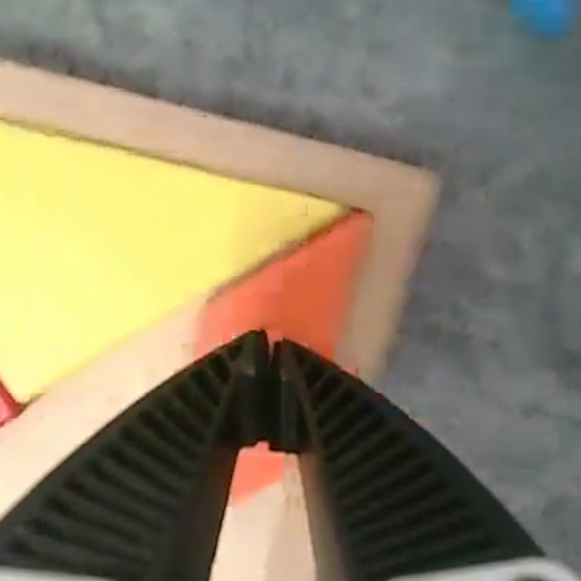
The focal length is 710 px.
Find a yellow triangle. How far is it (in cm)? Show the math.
Position in the image: (60, 245)
Endpoints: (11, 390), (73, 141)
Apparent span = √((73 − 11)² + (390 − 141)²) = 257 px
Physical span ≈ 4.7 cm
Distance = focal length × physical span ÷ apparent span = 710 × 4.7 ÷ 257 = 13.0 cm
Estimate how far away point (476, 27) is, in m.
0.132
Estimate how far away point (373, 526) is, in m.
0.085
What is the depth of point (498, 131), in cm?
13.5
